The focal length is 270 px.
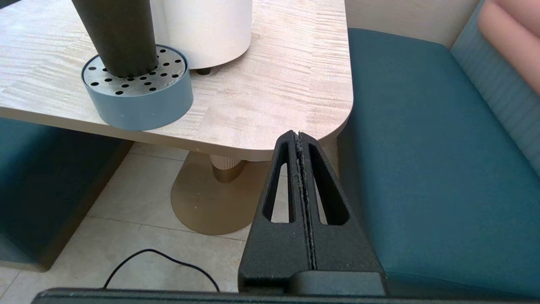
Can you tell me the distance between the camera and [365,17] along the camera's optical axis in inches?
57.82

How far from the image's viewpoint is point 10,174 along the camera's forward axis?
63.3 centimetres

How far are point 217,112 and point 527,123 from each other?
1009mm

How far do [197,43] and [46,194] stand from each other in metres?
0.699

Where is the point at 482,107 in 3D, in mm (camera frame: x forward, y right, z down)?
(952, 745, -160)

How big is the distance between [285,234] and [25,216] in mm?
894

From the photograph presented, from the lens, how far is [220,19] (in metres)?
0.355

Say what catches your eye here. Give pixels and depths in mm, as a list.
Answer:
- drip tray [144, 99]: 285 mm
- cup [116, 35]: 268 mm

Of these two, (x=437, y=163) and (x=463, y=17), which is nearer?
(x=437, y=163)

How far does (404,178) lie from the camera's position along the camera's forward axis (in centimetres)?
71.5

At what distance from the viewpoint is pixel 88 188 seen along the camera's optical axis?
36.45 inches

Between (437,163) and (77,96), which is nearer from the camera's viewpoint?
(77,96)

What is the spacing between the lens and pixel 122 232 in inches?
36.65

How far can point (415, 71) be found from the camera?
110.5 cm

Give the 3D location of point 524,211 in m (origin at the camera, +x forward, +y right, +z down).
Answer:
(0.667, 0.627, 0.144)

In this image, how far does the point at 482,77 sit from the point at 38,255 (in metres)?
1.653

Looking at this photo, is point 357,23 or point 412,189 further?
point 357,23

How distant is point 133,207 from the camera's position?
0.996m
